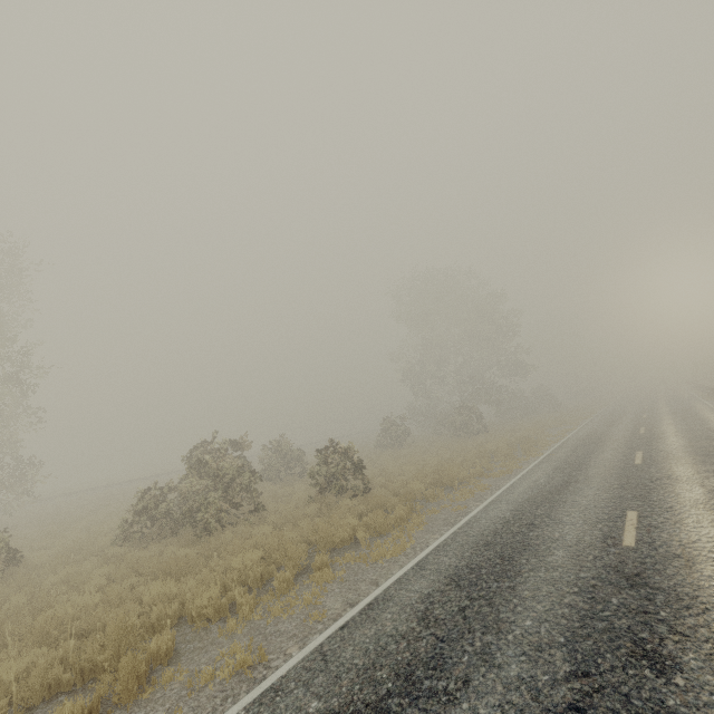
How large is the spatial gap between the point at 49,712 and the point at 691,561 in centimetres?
912

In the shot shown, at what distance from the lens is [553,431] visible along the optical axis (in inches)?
1037

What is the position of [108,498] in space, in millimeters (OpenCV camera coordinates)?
(-18904, 10748, 27188)

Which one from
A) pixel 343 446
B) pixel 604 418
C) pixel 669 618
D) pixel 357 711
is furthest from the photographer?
pixel 604 418

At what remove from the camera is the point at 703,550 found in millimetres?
5727

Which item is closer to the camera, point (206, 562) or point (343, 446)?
point (206, 562)

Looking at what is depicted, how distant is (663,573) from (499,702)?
355 centimetres

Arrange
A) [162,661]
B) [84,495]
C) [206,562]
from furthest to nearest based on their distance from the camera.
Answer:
[84,495], [206,562], [162,661]

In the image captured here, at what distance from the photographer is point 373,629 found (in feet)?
17.1

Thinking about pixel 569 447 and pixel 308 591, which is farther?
pixel 569 447

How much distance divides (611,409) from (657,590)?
34248 mm

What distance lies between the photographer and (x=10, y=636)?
7.18m

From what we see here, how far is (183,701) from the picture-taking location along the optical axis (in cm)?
468

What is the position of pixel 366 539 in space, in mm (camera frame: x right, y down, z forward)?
(242, 4658, 9117)

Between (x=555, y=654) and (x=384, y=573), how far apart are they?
3.89 m

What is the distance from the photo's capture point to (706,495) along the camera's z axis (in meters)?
8.04

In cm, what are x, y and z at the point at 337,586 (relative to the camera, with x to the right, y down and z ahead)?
(-39, 464, 722)

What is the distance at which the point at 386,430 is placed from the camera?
30.4m

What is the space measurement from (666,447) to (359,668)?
1475cm

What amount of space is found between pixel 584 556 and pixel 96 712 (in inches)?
295

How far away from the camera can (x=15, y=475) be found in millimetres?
21391

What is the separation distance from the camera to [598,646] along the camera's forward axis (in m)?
4.03

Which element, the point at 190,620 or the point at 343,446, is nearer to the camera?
the point at 190,620
